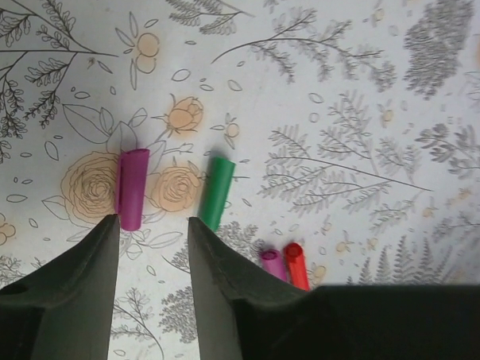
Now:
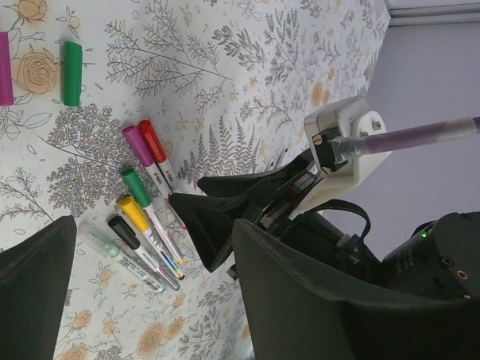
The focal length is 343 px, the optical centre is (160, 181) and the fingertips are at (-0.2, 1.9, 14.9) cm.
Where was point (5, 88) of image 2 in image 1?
[134, 210]
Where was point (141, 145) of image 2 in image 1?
[282, 270]
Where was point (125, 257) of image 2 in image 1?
out of view
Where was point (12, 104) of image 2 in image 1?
[138, 226]
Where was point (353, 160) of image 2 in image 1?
out of view
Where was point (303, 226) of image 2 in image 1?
out of view
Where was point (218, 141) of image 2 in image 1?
[391, 266]
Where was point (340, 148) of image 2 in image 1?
out of view
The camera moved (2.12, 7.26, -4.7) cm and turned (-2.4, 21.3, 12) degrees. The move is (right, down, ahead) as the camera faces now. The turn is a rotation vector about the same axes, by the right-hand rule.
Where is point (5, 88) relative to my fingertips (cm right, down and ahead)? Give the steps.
Same point in image 1: (134, 210)
Lens distortion: small
Without the rotation = (134, 210) rotated by (2.4, -21.3, -12) degrees = (3, 217)
Disparity in y = 217 - 88 = 129 px
Pixels from centre = 217 - 181 = 36 px
Depth = (focal length · move down - pixels from centre · move ahead) / disparity = (343 · 7.26 - 36 · (-4.7)) / 129 = (2490.18 - (-169.2)) / 129 = 2659.38 / 129 = 20.6 cm
Right of the camera = (x - centre x) · depth / focal length = (5 - 160) · 20.6 / 343 = -9.3 cm
Down from the camera = (y - centre y) · depth / focal length = (88 - 181) · 20.6 / 343 = -5.6 cm
Offset = (right, down, depth) - fingertips = (-9.3, -5.6, 20.6) - (-0.2, 1.9, 14.9) = (-9.1, -7.5, 5.7) cm
Between the fingers? no
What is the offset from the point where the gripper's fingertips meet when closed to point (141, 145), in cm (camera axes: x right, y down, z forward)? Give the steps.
Same point in image 1: (282, 270)
Lens distortion: small
Without the rotation = (282, 270) rotated by (2.4, -21.3, -12) degrees = (163, 237)
Disparity in y = 237 - 145 = 92 px
Pixels from centre = 237 - 181 = 56 px
Depth = (focal length · move down - pixels from centre · move ahead) / disparity = (343 · 7.26 - 56 · (-4.7)) / 92 = (2490.18 - (-263.2)) / 92 = 2753.38 / 92 = 29.9 cm
Right of the camera = (x - centre x) · depth / focal length = (141 - 160) · 29.9 / 343 = -1.7 cm
Down from the camera = (y - centre y) · depth / focal length = (145 - 181) · 29.9 / 343 = -3.1 cm
Offset = (right, down, depth) - fingertips = (-1.7, -3.1, 29.9) - (-0.2, 1.9, 14.9) = (-1.5, -5.0, 15.0) cm
Between the fingers? no
